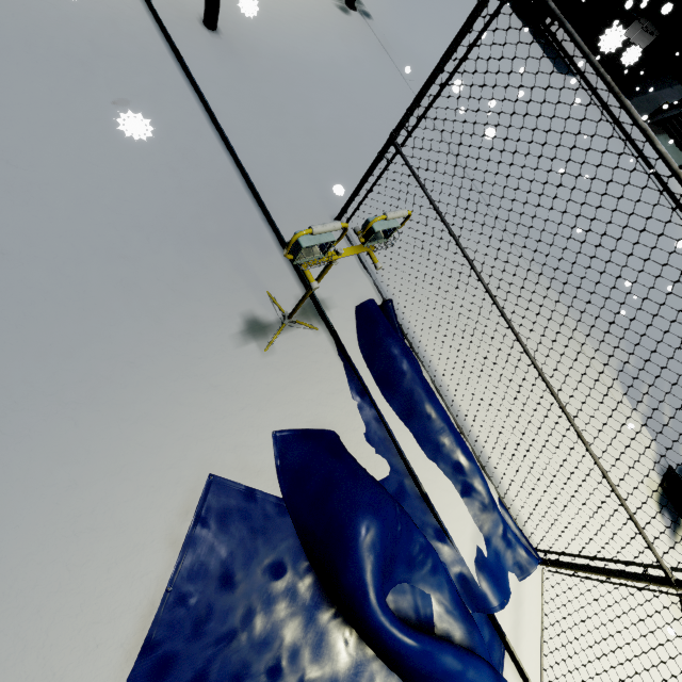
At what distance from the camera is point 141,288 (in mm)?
3486

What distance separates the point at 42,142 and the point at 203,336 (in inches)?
104

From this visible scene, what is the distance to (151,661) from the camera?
2.49 meters

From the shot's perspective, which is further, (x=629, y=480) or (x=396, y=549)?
(x=629, y=480)

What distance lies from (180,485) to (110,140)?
3935mm

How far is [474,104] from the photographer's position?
9.67 metres

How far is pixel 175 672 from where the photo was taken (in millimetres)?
2520

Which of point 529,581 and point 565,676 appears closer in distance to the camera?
point 565,676

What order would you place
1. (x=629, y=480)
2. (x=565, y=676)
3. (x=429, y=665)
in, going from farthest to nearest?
1. (x=629, y=480)
2. (x=565, y=676)
3. (x=429, y=665)

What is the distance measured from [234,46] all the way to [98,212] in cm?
387

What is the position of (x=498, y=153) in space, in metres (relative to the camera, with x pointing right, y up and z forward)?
(4.21, 5.01, 9.14)

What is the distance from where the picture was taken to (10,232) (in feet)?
10.3

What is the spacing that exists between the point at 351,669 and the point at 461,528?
178 cm

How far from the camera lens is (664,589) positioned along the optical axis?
5199 millimetres

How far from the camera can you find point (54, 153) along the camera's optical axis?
360 centimetres

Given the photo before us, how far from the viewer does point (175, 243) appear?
3.84 meters

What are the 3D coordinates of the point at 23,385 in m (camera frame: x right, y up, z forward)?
(-2.57, -0.36, 2.77)

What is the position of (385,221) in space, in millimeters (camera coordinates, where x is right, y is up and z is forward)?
(376, 1018, 2896)

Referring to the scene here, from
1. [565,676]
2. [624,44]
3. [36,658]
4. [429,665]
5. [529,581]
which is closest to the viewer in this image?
[36,658]

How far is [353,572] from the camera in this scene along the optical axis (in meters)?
2.94

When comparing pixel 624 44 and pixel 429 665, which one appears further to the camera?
pixel 624 44

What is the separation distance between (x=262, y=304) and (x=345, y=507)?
2.38 meters

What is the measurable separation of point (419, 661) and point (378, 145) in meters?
7.07
